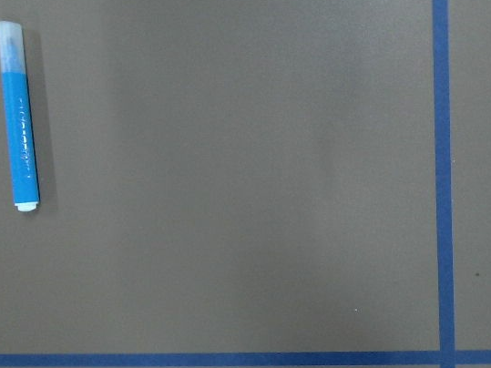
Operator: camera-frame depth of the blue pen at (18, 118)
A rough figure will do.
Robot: 30 centimetres.
